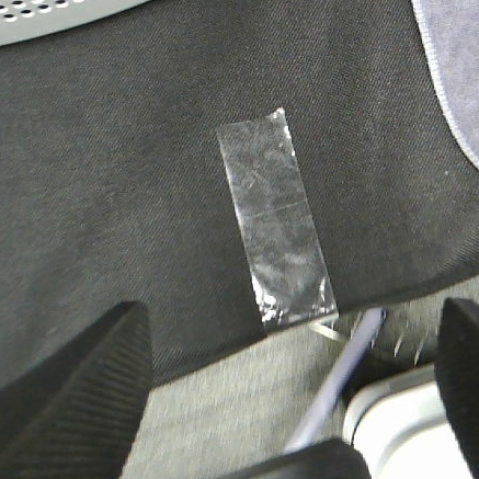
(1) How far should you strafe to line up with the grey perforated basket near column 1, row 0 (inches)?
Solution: left: 6.2
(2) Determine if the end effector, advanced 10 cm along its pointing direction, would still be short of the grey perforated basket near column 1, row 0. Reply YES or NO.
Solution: YES
